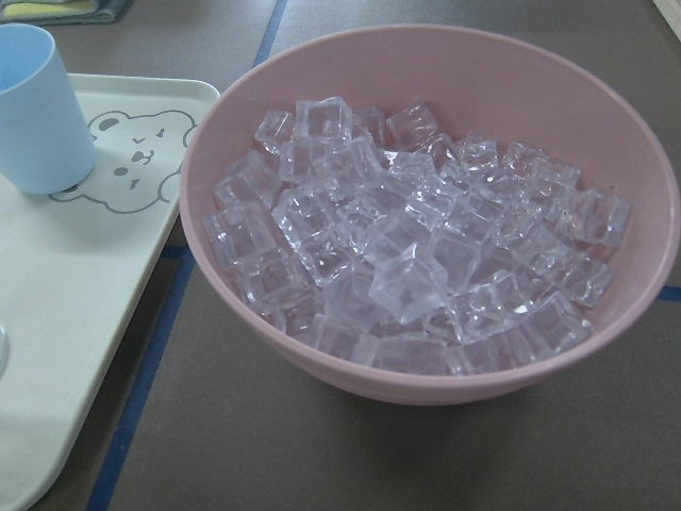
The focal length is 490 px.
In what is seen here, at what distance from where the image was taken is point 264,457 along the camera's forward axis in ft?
0.759

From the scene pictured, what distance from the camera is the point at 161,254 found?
0.993 feet

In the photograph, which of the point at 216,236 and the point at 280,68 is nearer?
the point at 216,236

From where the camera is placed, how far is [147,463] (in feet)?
0.759

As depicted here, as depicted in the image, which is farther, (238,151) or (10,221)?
(10,221)

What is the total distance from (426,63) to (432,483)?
0.683 ft

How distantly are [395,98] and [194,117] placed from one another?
0.581 feet

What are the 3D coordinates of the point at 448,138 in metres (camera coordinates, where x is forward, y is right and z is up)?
(0.269, 0.058, 0.065)

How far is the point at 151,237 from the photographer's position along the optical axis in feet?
1.015

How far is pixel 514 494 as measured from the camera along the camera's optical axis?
0.715 feet

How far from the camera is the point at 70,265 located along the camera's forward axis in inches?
11.80

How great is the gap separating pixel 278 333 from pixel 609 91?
186 millimetres

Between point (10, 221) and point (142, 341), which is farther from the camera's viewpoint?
point (10, 221)

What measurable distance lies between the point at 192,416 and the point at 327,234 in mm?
113

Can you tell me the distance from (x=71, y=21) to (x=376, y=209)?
1.345 feet

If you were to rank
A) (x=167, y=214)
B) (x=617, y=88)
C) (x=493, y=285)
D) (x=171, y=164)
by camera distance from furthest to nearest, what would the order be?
(x=617, y=88), (x=171, y=164), (x=167, y=214), (x=493, y=285)

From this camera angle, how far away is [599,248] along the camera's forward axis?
8.40 inches

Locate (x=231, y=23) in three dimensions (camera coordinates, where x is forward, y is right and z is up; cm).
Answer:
(45.7, -10.1, 21.7)

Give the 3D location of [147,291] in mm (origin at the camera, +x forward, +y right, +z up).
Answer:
(288, -113, -19)

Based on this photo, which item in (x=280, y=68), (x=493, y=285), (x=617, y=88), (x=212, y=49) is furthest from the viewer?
(x=212, y=49)

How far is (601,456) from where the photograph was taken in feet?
0.741

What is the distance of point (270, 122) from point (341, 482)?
177 mm

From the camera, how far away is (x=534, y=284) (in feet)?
0.677
